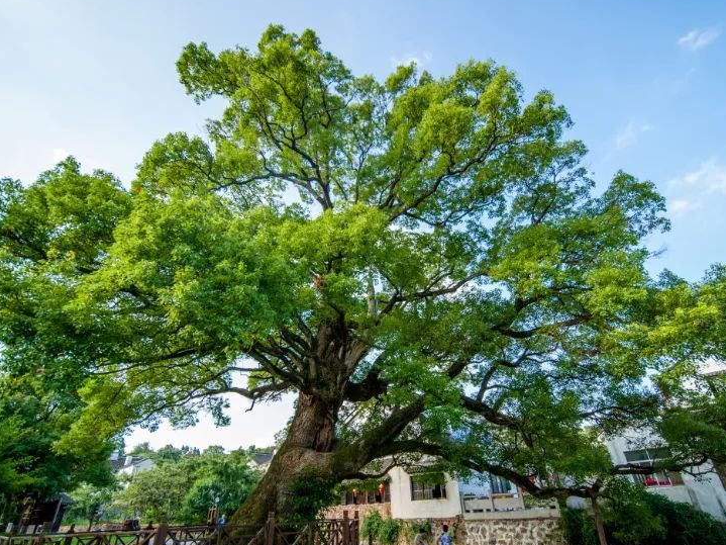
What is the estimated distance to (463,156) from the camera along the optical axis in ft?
35.7

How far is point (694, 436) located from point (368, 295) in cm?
901

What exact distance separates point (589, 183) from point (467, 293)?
4.58 metres

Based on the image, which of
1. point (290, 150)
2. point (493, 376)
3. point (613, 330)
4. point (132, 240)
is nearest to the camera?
point (132, 240)

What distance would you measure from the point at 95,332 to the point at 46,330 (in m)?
0.61

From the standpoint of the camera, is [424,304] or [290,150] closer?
[424,304]

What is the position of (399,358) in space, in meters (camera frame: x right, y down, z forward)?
(0.82, 1.88, 8.44)

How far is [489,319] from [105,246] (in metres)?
8.66

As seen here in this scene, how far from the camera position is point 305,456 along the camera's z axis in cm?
1038

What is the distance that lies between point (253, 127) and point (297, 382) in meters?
8.42

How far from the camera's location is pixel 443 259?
11337 millimetres

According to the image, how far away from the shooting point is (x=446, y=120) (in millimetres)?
10071

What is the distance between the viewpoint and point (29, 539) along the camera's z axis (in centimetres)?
664

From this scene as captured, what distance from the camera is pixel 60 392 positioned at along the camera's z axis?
648 centimetres

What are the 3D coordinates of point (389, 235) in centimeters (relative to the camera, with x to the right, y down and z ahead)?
(72, -96, 1013)

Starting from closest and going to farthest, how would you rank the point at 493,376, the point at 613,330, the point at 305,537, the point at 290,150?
1. the point at 613,330
2. the point at 305,537
3. the point at 493,376
4. the point at 290,150

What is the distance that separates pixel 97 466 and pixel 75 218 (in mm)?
24757

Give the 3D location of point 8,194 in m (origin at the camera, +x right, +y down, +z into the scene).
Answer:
(-6.49, -1.42, 7.55)

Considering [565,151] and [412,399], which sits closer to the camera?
[412,399]

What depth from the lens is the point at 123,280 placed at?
5.83 metres

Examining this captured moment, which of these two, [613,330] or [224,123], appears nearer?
[613,330]

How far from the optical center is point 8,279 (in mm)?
5933

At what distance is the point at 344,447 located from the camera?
10739 millimetres
